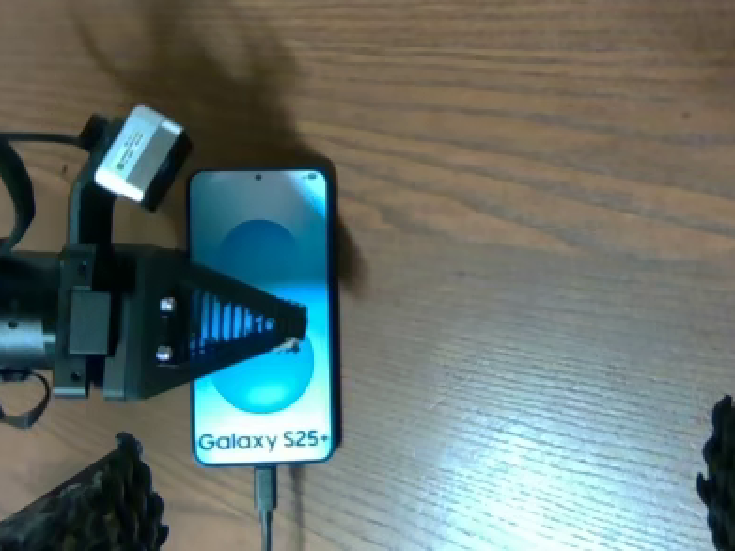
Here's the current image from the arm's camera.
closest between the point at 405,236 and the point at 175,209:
point at 405,236
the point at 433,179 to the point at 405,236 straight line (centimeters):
3.2
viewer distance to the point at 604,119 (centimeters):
26.0
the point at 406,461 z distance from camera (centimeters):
31.6
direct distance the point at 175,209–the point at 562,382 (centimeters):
25.5
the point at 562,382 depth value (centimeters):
27.4
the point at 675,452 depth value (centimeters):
25.1
